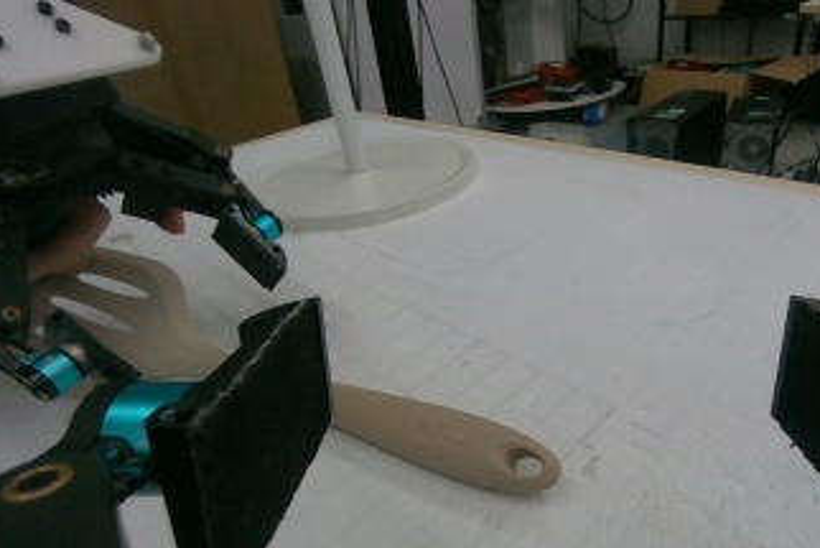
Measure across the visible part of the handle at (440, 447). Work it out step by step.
Actual span ≈ 2.2 cm
Opposite edges: (433, 469), (453, 411)
Span in the image = √((453 − 433)² + (469 − 411)²) = 61 px
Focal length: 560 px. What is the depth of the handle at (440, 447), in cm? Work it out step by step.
Distance = focal length × actual span ÷ span in the image = 560 × 2.2 ÷ 61 = 20.2 cm
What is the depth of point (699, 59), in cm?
277.4
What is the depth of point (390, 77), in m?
1.51
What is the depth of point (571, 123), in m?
2.92
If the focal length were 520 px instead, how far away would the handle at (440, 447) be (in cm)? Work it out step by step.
Distance = focal length × actual span ÷ span in the image = 520 × 2.2 ÷ 61 = 18.8 cm
